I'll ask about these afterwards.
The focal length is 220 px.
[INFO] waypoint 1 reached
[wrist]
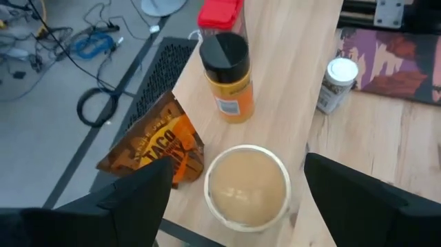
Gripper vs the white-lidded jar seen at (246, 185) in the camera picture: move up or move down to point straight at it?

down

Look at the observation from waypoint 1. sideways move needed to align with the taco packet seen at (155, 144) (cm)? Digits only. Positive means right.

-7.1

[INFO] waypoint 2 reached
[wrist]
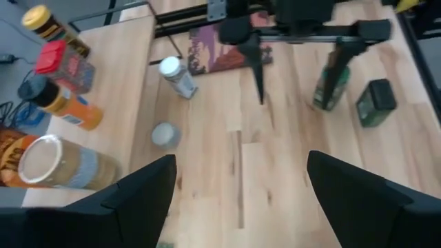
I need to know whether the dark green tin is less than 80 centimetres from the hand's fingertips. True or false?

True.

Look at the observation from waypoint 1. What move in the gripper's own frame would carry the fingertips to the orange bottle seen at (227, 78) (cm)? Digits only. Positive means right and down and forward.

[-0.6, -2.6, +11.0]

